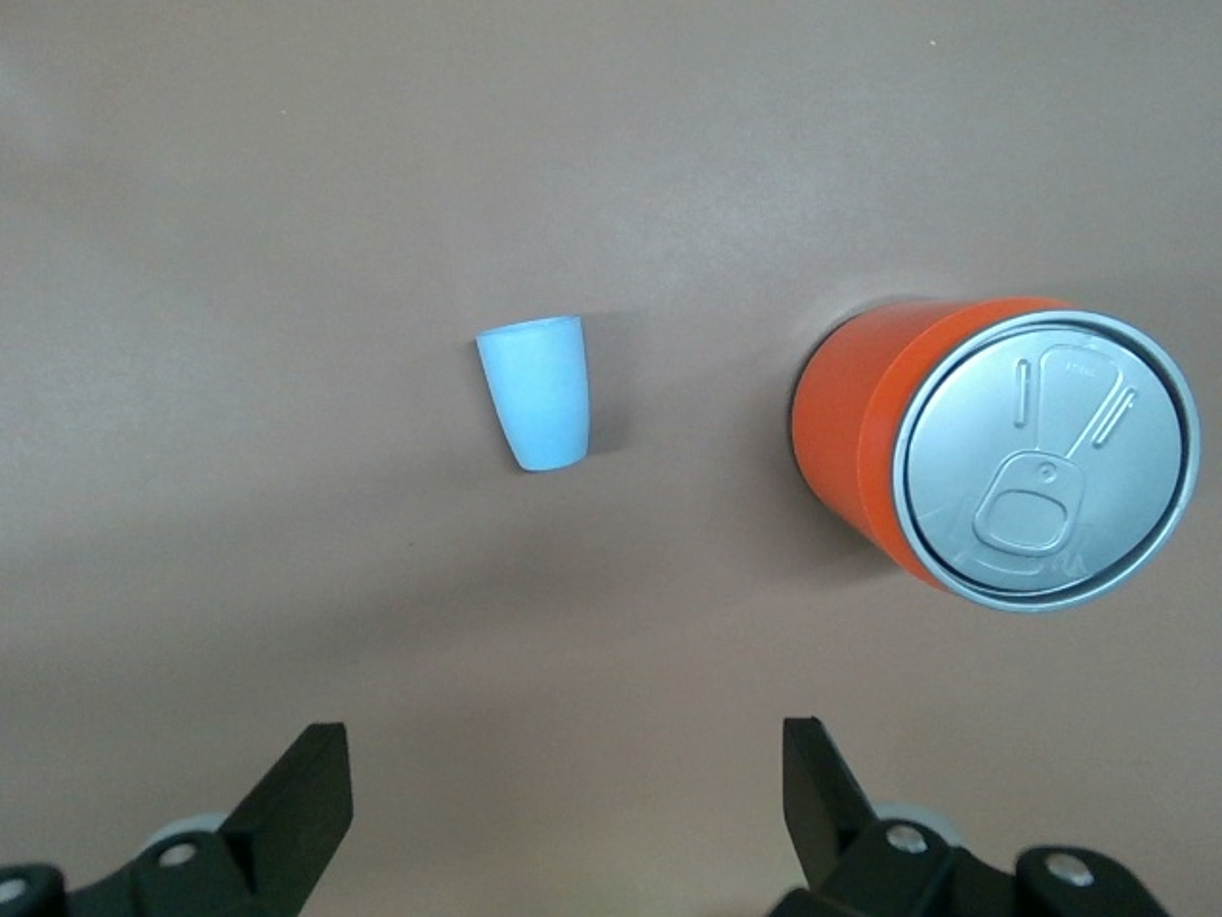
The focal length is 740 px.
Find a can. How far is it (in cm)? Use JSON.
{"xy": [1007, 444], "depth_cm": 39.1}
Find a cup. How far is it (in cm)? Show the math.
Location: (531, 358)
Edge pixels: (526, 321), (557, 466)
Span in the image = sqrt((557 - 526)^2 + (466 - 321)^2) = 148 px
Real span ≈ 11.1 cm
Distance = focal length * real span / span in the image = 740 * 11.1 / 148 = 55.5 cm
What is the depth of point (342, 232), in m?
0.56
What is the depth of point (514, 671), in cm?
63.2
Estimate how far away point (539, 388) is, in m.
0.52
